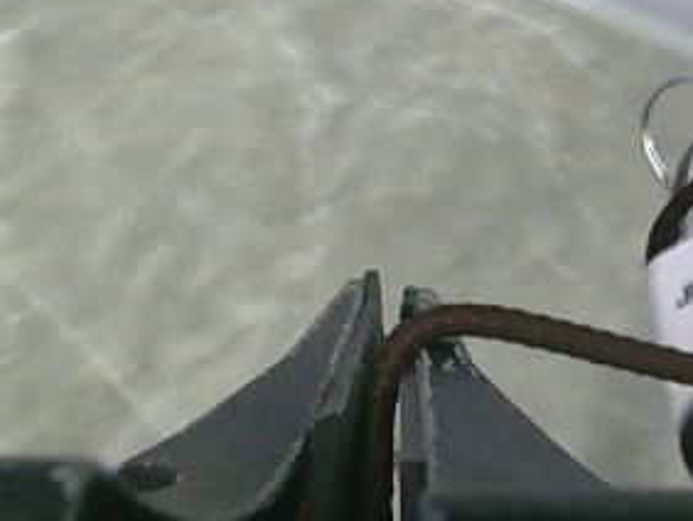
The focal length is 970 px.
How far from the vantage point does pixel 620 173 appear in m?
0.597

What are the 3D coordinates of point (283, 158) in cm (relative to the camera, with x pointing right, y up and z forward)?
(-3.5, 6.0, 56.2)

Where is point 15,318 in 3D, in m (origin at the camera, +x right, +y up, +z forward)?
(-0.157, -0.027, 0.476)

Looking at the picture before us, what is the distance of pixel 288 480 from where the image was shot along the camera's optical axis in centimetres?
7.7

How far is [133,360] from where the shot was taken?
473 millimetres

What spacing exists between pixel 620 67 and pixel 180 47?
302mm

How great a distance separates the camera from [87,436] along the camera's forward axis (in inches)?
17.63

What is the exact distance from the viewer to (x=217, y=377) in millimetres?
474

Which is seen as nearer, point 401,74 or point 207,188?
point 207,188

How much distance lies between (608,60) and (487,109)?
115 millimetres

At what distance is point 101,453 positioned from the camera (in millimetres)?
444

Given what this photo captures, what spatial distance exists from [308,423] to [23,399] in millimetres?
391

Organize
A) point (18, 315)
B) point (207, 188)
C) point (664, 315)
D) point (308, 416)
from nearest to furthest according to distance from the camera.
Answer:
1. point (308, 416)
2. point (664, 315)
3. point (18, 315)
4. point (207, 188)

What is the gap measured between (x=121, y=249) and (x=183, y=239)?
3.1cm

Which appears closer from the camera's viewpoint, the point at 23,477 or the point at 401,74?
the point at 23,477

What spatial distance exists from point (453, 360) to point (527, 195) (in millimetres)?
475

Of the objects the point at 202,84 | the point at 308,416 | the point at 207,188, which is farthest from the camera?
the point at 202,84

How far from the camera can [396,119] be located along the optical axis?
594 millimetres

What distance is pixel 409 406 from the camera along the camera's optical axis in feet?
0.320

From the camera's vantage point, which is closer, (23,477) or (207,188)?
(23,477)

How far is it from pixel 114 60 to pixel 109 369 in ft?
0.691

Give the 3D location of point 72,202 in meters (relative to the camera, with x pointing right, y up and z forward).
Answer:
(-0.143, 0.031, 0.520)

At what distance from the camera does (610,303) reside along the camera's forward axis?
53.6 cm
